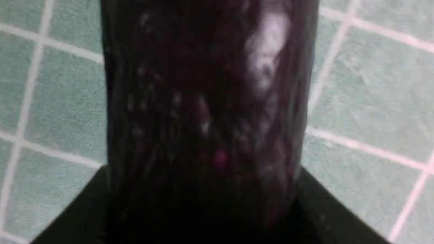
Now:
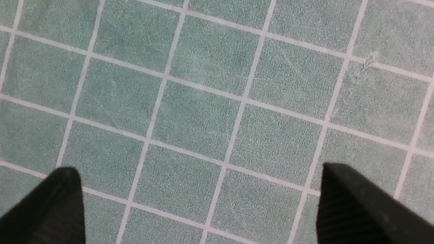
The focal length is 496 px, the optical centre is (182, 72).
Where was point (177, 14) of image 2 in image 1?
[8, 145]
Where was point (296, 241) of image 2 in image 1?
out of view
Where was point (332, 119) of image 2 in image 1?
out of view
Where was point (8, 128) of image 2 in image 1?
out of view
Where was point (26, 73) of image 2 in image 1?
out of view
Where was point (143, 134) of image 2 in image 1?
out of view
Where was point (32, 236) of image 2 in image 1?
on the gripper
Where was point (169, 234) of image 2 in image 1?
out of view
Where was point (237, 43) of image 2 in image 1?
hidden
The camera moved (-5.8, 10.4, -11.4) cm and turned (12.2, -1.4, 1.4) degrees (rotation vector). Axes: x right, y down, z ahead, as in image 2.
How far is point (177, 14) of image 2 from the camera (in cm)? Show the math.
Match in image 1: (8, 145)
Lens distortion: small
Without the rotation = (8, 145) rotated by (-12.2, 1.4, -1.4) degrees = (15, 261)
Parallax in y = 261 - 14 = 247 px
Pixels from centre = 261 - 72 = 189 px
Depth = (focal length * move down - pixels from centre * move ahead) / parallax = (496 * 10.4 - 189 * (-11.4)) / 247 = (5158.4 - (-2154.6)) / 247 = 7313 / 247 = 29.6 cm
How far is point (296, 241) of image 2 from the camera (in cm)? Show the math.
Match in image 1: out of view, so can't triangulate
Estimated depth ≈ 29.5 cm
